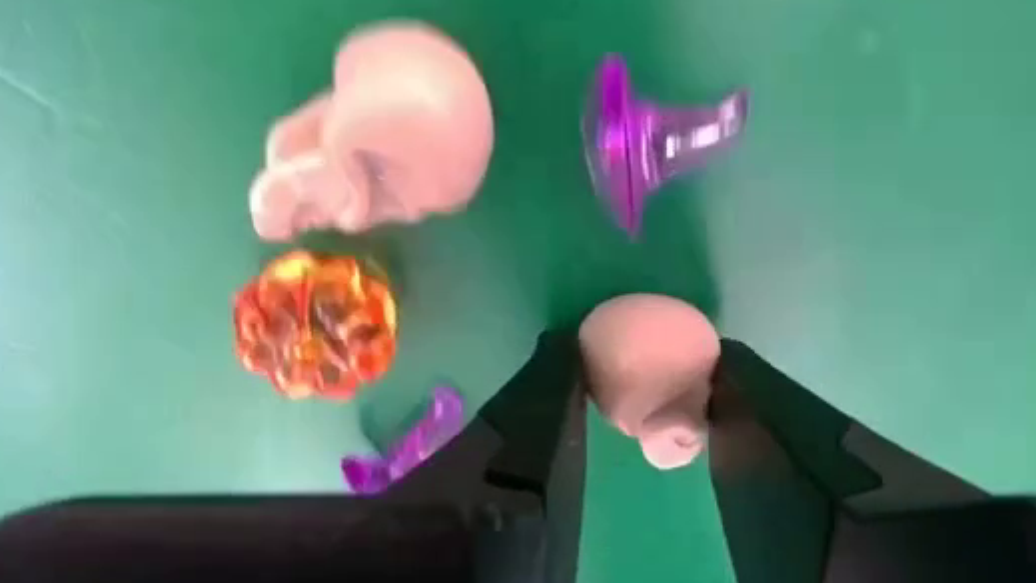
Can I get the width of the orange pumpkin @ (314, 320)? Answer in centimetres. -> 2.1 cm
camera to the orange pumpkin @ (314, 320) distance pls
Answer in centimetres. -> 8.3 cm
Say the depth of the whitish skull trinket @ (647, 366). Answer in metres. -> 0.087 m
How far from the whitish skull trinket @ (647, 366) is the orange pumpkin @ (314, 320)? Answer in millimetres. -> 44 mm
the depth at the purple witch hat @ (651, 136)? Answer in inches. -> 3.2 in
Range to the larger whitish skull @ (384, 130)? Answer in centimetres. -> 7.3 cm
